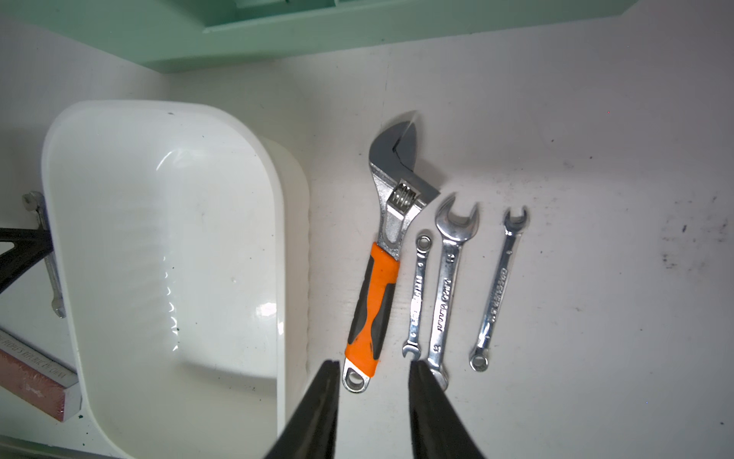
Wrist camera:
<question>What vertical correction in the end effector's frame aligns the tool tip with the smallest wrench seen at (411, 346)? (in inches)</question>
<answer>Down: 3.3 in.</answer>
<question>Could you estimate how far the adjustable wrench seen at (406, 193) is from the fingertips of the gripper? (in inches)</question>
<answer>4.4 in.</answer>
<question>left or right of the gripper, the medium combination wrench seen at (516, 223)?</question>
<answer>Right.</answer>
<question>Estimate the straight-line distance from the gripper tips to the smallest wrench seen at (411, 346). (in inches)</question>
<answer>4.8 in.</answer>
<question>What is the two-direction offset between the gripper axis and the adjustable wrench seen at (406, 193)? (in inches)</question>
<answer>Right: 1.0 in and up: 1.2 in.</answer>
